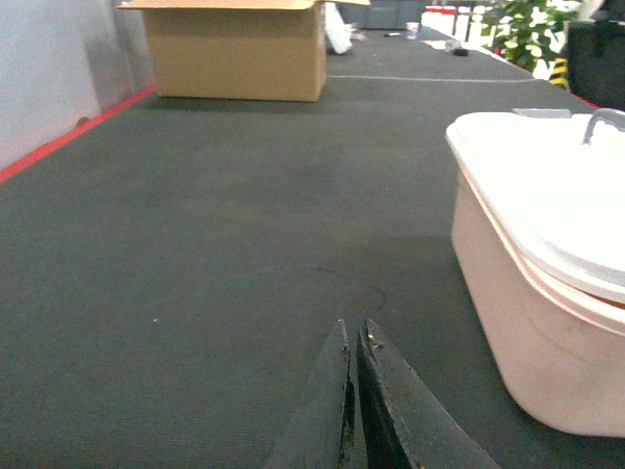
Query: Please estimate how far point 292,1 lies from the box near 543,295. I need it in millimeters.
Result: 977 mm
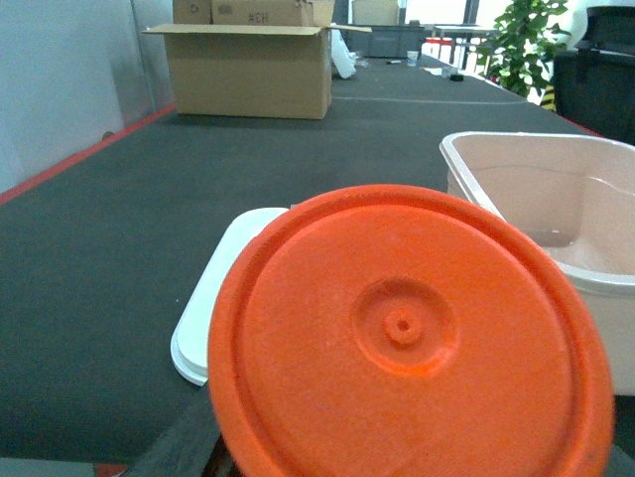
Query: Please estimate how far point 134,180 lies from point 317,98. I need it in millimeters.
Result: 602 mm
